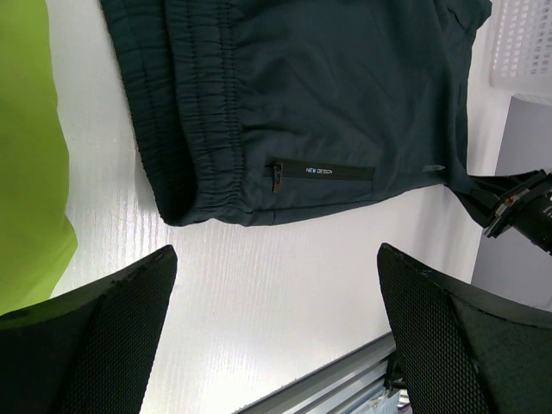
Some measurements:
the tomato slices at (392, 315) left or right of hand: No tomato slices visible.
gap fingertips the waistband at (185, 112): 9.2 cm.
